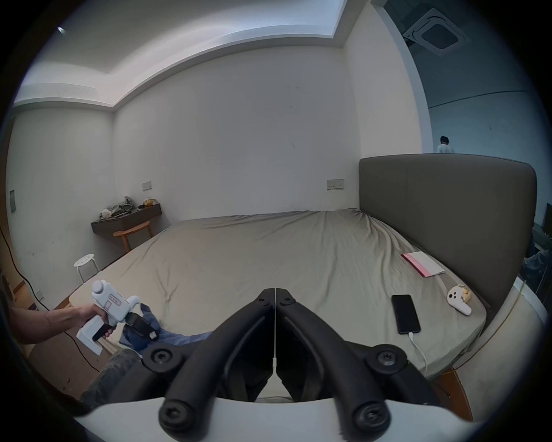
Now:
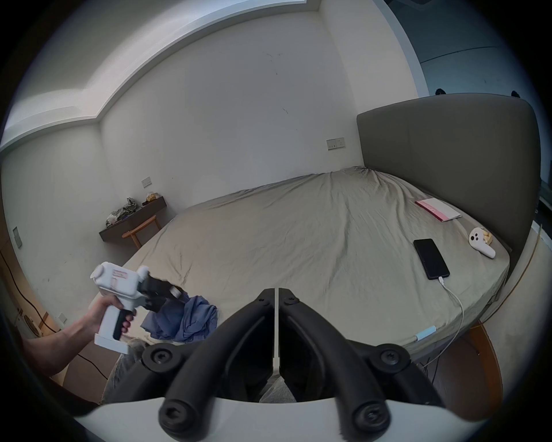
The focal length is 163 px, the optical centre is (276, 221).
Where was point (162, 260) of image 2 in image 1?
[150, 272]
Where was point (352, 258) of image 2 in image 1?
[331, 307]
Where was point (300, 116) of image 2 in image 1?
[305, 153]
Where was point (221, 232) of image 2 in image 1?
[211, 257]
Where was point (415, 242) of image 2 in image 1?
[393, 297]
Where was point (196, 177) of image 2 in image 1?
[196, 193]
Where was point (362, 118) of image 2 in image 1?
[365, 163]
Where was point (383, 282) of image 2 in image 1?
[355, 332]
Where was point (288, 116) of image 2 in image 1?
[294, 151]
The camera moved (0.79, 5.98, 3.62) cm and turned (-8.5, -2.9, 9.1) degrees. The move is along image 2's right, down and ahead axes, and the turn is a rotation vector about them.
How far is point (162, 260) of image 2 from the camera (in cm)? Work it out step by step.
Match in image 1: (150, 272)
Lens distortion: too large to triangulate
Depth by eye ≈ 73.5 cm
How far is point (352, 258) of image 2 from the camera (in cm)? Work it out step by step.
Match in image 1: (331, 307)
Lens distortion: too large to triangulate
Depth by eye ≈ 45.1 cm
